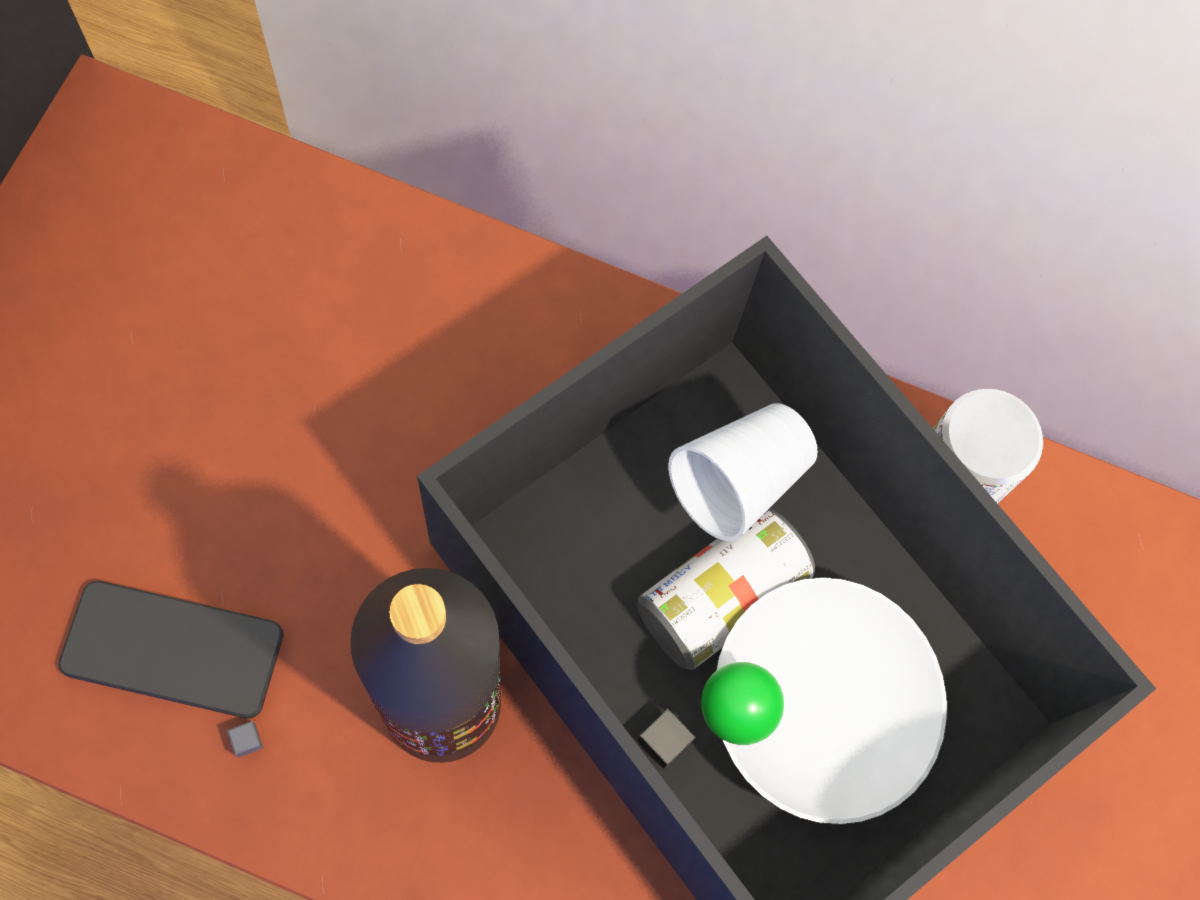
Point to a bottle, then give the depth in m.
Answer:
(430,662), 0.857 m

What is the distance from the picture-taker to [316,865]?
1081 millimetres

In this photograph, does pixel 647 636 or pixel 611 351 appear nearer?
pixel 611 351

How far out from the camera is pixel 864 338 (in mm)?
1780

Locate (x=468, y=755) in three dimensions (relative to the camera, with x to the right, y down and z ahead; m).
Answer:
(-0.096, 0.224, 1.112)

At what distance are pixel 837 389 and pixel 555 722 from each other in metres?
0.32

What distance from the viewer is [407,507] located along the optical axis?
116.9cm

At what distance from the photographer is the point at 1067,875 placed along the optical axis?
110.9 centimetres

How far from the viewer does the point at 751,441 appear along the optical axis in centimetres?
105.8

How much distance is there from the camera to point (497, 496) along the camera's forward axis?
114.2cm

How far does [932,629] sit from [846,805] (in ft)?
0.52

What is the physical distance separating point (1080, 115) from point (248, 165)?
69.1cm

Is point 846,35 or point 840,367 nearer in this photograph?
point 840,367

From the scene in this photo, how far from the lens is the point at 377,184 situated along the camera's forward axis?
1255 millimetres

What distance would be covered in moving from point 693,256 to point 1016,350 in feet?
1.25

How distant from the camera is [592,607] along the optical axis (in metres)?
1.15

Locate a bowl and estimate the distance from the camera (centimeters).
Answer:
(840, 700), 113.0 centimeters

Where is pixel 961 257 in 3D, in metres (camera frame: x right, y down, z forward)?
(0.366, -0.195, 1.536)

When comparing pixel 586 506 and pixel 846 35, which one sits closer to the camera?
pixel 586 506
